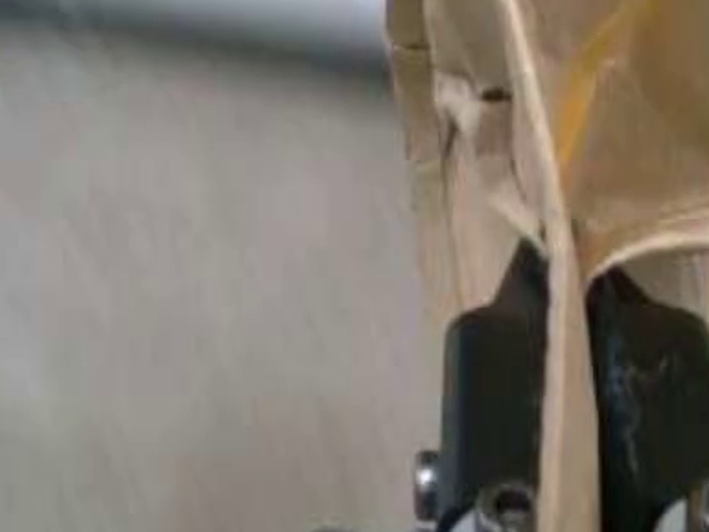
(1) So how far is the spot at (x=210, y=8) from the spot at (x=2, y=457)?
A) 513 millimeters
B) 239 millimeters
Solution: A
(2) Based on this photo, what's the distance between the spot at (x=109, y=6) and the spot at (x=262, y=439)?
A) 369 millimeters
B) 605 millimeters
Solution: B
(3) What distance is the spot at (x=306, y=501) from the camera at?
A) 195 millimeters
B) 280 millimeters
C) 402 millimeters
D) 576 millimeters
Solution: D
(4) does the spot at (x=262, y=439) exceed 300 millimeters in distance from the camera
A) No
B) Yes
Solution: B
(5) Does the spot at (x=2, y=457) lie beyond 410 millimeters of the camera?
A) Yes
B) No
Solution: A
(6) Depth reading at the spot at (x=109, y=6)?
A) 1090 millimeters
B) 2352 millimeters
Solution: A
